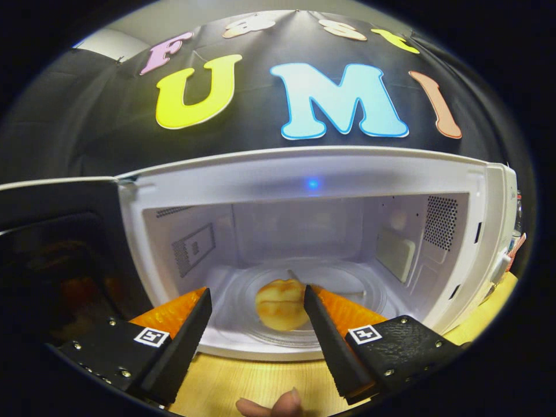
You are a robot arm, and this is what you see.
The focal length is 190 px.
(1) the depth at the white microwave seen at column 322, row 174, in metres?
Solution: 0.095 m
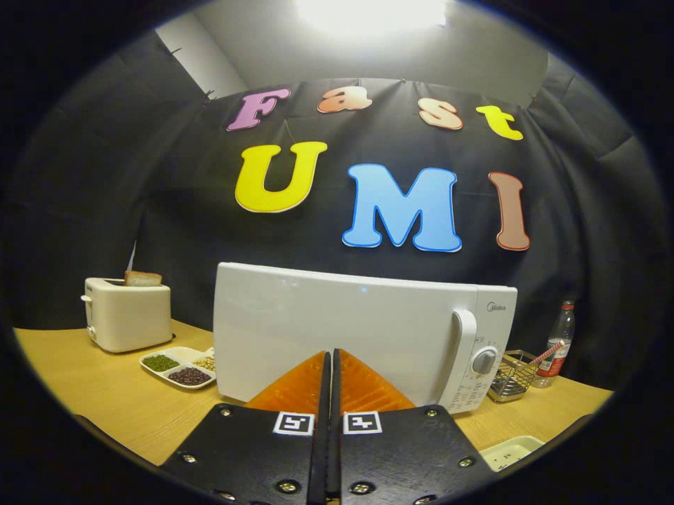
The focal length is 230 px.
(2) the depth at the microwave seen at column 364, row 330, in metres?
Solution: 0.230 m
